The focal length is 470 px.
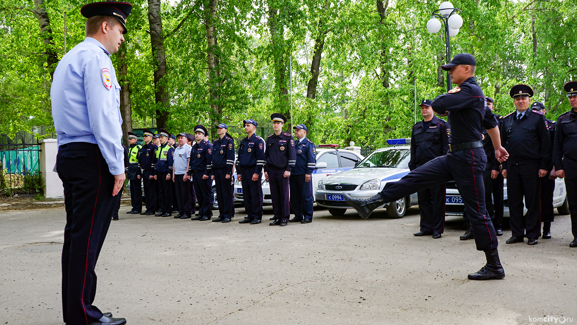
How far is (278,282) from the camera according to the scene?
15.2ft

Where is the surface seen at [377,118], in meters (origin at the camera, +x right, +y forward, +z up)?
(5.34, 28.28, 2.62)

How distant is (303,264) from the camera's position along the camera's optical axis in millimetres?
5488

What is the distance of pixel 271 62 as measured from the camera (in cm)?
2034

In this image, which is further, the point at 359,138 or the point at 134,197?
the point at 359,138

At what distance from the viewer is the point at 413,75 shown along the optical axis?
27.9 m

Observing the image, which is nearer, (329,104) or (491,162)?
(491,162)

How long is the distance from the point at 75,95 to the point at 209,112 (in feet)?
49.1

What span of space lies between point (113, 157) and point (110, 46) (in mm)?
869

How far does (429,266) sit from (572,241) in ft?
8.47

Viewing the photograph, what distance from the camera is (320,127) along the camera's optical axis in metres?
26.6

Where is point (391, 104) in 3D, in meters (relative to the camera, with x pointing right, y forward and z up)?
(6.10, 27.71, 3.45)

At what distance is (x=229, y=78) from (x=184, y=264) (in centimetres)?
1322

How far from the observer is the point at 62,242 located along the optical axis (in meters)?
7.43

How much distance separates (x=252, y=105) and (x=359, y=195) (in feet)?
33.8

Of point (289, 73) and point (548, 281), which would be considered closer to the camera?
point (548, 281)

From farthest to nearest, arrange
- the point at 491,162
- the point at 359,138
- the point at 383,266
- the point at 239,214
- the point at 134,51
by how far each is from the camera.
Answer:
1. the point at 359,138
2. the point at 134,51
3. the point at 239,214
4. the point at 491,162
5. the point at 383,266

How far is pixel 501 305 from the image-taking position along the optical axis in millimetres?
3791

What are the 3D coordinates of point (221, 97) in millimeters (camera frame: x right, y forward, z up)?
(-2567, 18041, 2502)

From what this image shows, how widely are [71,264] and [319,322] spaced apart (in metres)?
1.78

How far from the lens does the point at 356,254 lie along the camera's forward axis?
6.08 metres

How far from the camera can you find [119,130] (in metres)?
3.30

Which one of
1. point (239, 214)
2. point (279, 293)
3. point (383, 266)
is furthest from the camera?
point (239, 214)
